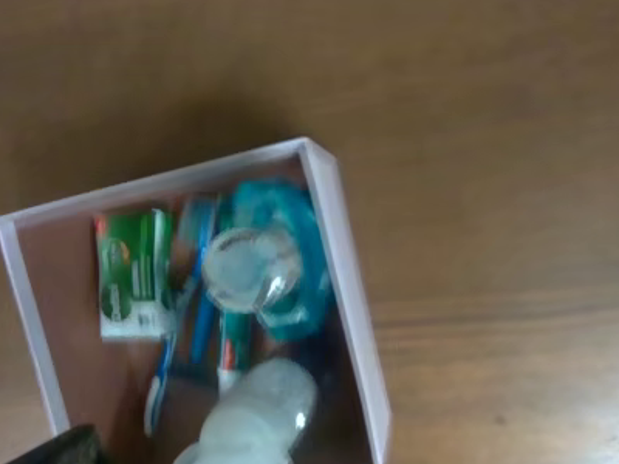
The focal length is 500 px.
What would the green packet at (130, 234) measure tip to tip? (Unit: inches) 3.3 inches
Which of the bottle at (237, 461) or the green packet at (130, 234) is the shorter distance from the camera? The bottle
Set the gripper width for the green packet at (130, 234): how wide is it? (Unit: inches) 1.8 inches
Along the viewing direction, how far away is the container at (93, 371)? (Unit: inches) 14.1 inches
